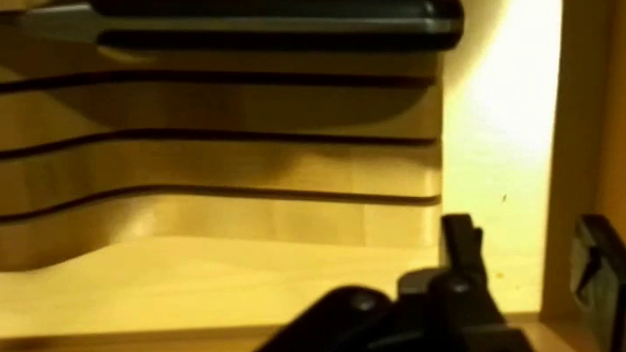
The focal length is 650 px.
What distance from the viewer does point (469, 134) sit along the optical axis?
0.27 metres

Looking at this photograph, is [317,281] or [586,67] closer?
[586,67]

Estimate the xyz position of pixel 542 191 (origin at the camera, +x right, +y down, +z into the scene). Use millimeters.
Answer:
(102, 7, 278)

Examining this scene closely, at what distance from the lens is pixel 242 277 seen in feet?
0.99

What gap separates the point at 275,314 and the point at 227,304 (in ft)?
0.07

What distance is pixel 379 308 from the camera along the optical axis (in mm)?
117

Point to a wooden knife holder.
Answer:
(266,108)

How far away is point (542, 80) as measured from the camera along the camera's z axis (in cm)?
26.3

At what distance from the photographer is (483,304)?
117 millimetres

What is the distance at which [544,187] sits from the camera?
0.28 metres

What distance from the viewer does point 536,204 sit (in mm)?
280

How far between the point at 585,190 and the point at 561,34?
0.228ft

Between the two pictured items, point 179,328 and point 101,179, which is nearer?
point 101,179

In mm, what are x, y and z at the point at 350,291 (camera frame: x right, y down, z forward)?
(7, 22, 121)

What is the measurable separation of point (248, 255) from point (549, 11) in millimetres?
167

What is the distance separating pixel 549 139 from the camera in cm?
27.0

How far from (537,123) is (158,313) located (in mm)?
191

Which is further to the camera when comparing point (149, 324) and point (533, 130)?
point (149, 324)
